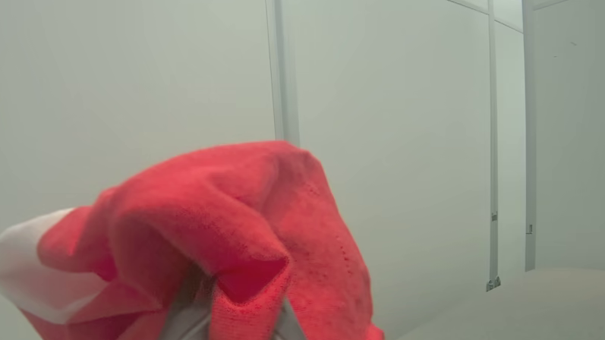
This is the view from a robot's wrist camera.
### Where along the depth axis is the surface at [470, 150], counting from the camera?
Somewhere near 1.46 m.

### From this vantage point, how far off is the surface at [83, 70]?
It's 0.58 m away.

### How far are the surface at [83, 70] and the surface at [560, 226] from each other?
Straight line: 1.50 m.

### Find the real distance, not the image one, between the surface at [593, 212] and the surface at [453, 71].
Estimated: 0.64 m.

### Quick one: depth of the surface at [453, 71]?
1.38 m, roughly.

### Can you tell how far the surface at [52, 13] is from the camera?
Maybe 0.55 m.

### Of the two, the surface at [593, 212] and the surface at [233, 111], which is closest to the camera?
The surface at [233, 111], it seems.

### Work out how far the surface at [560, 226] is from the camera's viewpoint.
I'd estimate 1.37 m.

